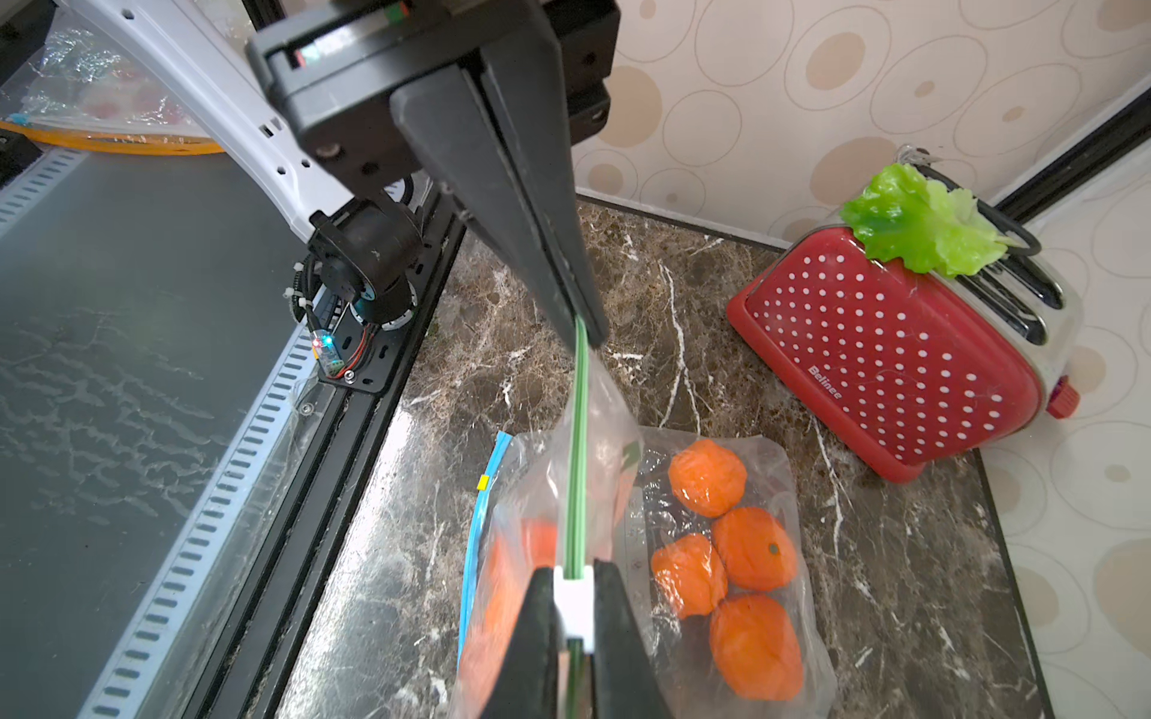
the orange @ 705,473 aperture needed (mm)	69
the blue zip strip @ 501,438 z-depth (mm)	427
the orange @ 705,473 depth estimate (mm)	385
